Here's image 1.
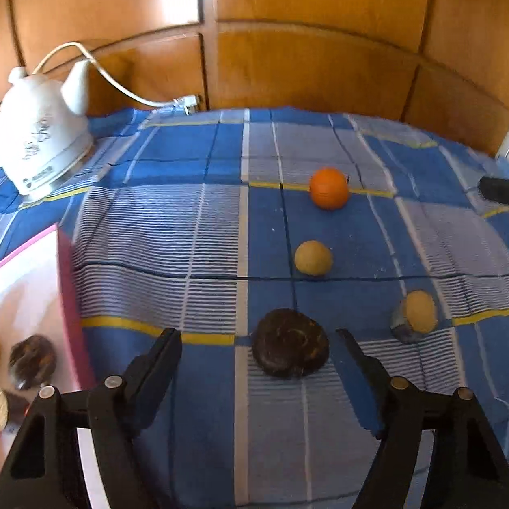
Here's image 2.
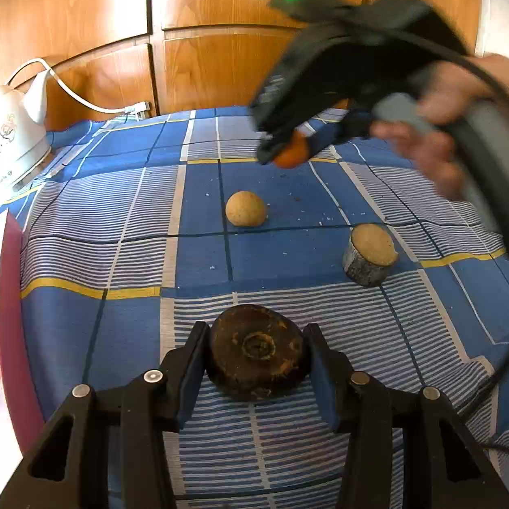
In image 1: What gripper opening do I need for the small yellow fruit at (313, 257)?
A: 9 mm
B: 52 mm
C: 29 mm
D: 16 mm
C
